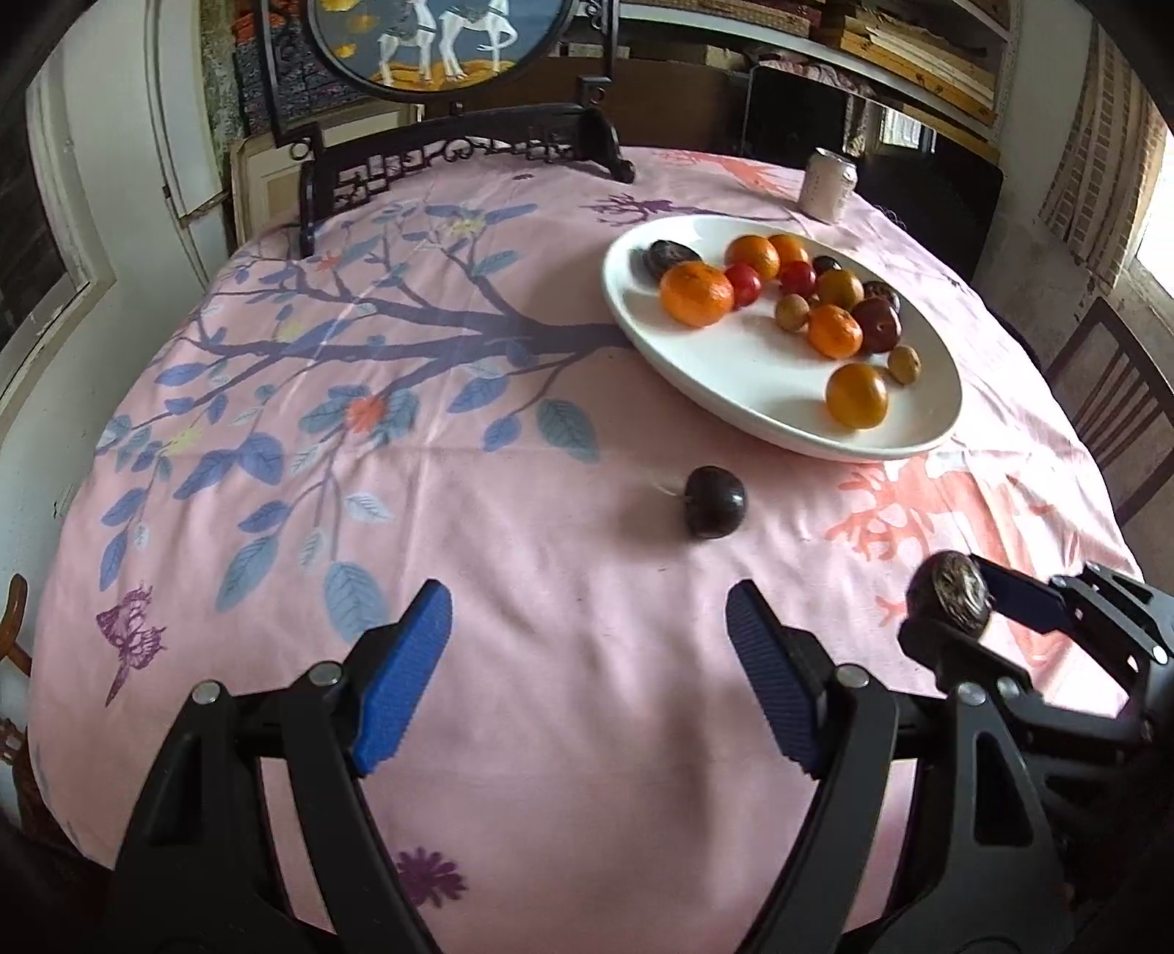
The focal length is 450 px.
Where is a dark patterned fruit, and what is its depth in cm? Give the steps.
Pixel: (715, 494)
Opposite edges: (715, 467), (715, 538)
Span in the image = 538 − 467 = 71 px
Real span ≈ 2.9 cm
Depth = focal length × real span ÷ span in the image = 450 × 2.9 ÷ 71 = 18.4 cm
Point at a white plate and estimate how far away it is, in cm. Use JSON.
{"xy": [760, 376], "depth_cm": 24.4}
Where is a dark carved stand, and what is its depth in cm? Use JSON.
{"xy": [344, 177], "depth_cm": 37.4}
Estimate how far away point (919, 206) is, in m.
1.232
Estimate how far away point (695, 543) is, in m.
0.187
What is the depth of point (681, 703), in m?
0.146
